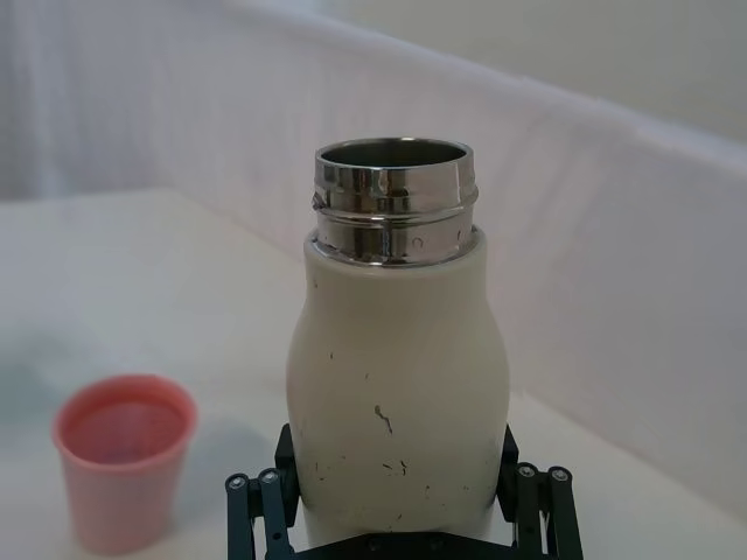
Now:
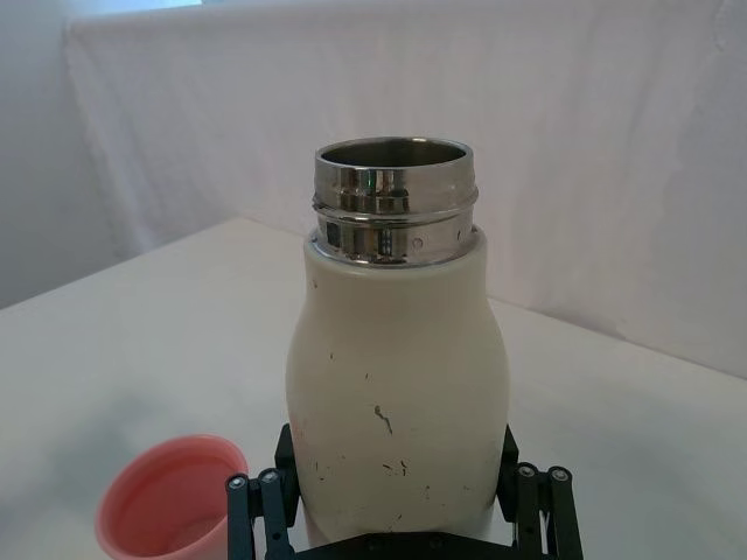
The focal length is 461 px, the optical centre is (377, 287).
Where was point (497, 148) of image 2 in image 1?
hidden
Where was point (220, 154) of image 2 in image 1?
[173, 124]
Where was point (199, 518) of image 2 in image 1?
[128, 453]
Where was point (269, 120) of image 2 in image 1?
[236, 109]
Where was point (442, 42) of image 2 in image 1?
[415, 95]
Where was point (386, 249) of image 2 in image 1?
moved
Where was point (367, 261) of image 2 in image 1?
moved
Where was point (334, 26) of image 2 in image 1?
[324, 49]
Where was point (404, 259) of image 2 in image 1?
moved
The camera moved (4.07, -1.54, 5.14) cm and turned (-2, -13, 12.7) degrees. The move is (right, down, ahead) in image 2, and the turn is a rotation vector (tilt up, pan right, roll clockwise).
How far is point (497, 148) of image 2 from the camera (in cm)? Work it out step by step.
Match in image 1: hidden, so can't triangulate
Estimated depth ≈ 41.8 cm
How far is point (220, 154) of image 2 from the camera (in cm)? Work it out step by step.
Match in image 1: (173, 124)
Lens distortion: small
With the camera's turn undone = (173, 124) rotated by (2, 13, -12.7) degrees = (257, 154)
Disparity in x = 257 - 220 = 37 px
Pixels from centre = 257 - 377 = -120 px
Depth = (focal length · move right - pixels from centre · move ahead) / disparity = (461 · 4.07 - (-120) · 5.14) / 37 = (1876.27 - (-616.8)) / 37 = 2493.07 / 37 = 67.4 cm
